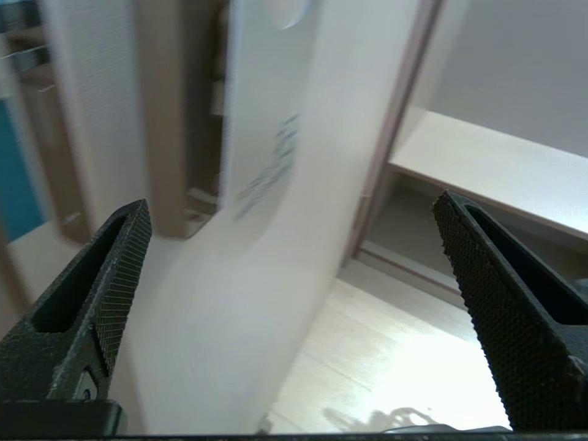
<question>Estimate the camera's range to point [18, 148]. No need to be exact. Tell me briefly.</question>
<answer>Its depth is about 0.17 m.</answer>
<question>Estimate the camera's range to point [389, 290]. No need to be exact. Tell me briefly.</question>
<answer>Its depth is about 1.35 m.</answer>
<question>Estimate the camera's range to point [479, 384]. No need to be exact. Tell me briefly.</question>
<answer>Its depth is about 1.12 m.</answer>
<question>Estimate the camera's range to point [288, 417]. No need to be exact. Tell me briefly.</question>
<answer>Its depth is about 0.97 m.</answer>
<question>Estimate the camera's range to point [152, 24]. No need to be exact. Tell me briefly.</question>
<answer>Its depth is about 0.15 m.</answer>
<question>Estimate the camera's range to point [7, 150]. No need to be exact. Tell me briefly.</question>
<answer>Its depth is about 0.17 m.</answer>
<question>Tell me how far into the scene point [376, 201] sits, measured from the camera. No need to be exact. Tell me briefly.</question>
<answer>The depth is 1.24 m.</answer>
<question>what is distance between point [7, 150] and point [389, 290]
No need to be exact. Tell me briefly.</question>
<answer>My estimate is 1.29 m.</answer>
